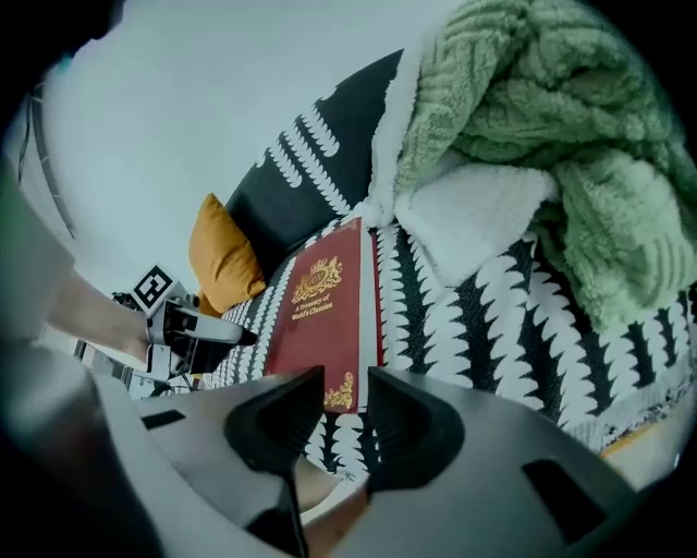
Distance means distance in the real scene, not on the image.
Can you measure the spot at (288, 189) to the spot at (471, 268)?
My estimate is 481 mm.
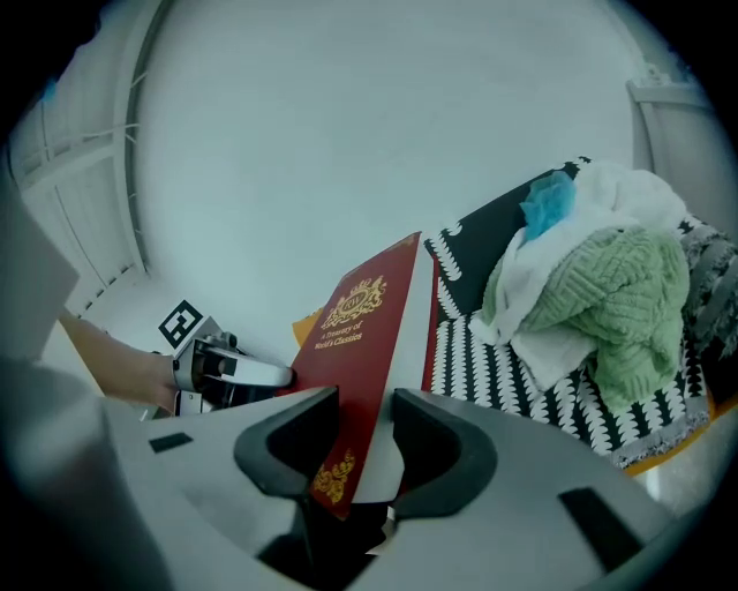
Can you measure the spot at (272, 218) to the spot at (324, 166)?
My estimate is 320 mm.
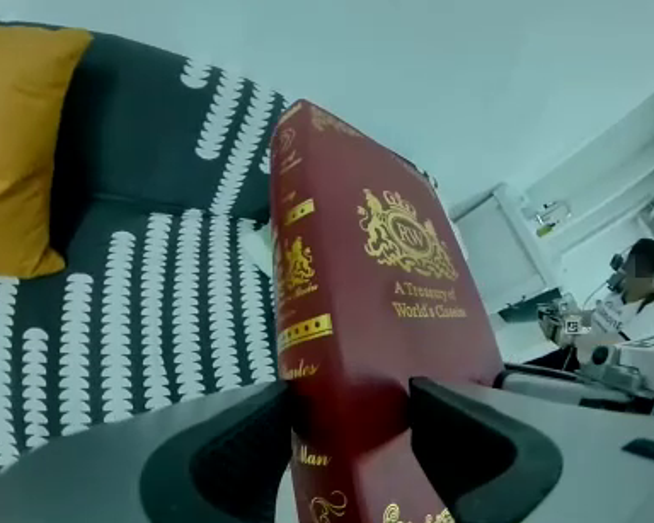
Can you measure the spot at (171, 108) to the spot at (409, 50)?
My estimate is 470 mm.
